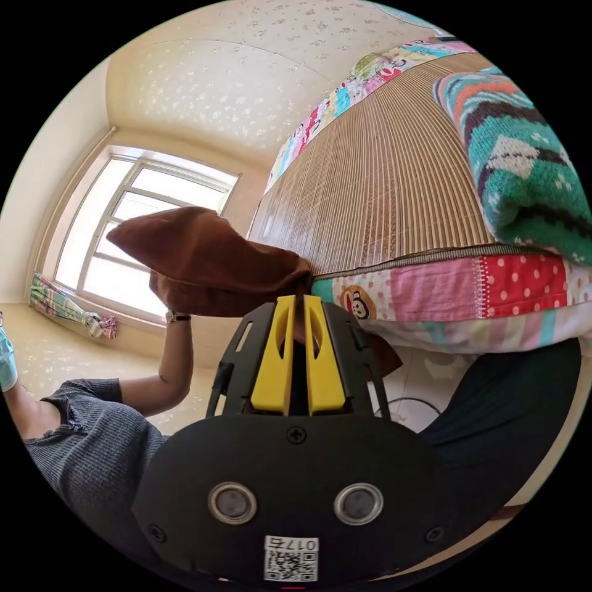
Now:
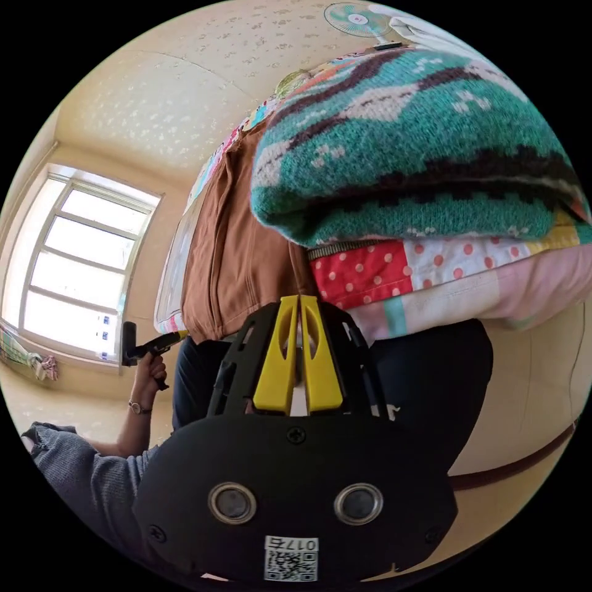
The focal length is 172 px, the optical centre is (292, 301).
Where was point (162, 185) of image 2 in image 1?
[238, 165]
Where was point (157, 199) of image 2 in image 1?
[234, 178]
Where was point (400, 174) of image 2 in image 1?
moved
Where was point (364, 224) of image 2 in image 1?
moved
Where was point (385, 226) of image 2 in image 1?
moved
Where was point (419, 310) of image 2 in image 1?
moved
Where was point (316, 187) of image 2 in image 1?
moved
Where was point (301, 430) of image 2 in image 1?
on the gripper
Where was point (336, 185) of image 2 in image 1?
moved
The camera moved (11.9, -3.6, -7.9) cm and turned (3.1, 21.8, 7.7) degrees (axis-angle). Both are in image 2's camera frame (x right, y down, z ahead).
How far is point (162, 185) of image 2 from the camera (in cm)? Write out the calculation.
Same point in image 1: (238, 165)
Lens distortion: too large to triangulate
Depth ≈ 139.9 cm
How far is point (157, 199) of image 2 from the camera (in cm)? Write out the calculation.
Same point in image 1: (234, 178)
Lens distortion: too large to triangulate
Depth ≈ 138.1 cm
